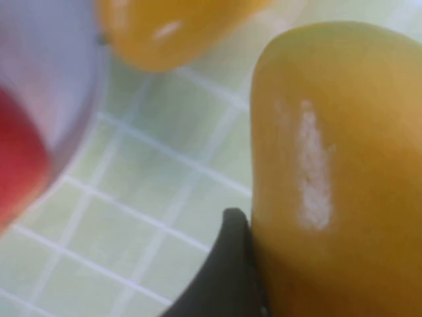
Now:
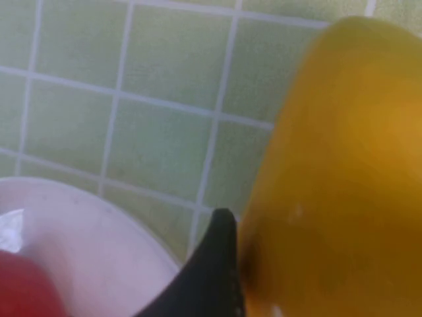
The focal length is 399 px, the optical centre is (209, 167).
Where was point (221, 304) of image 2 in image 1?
on the gripper
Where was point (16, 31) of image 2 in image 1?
out of view
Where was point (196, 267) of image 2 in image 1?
on the gripper
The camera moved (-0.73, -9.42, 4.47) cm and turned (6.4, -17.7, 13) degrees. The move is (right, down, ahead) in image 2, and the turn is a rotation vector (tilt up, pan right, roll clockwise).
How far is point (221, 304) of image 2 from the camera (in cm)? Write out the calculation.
Match in image 1: it moves with the camera, so can't triangulate
Depth by eye ≈ 7.4 cm
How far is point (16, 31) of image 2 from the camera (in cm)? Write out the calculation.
Match in image 1: out of view, so can't triangulate
Depth by eye ≈ 23.3 cm
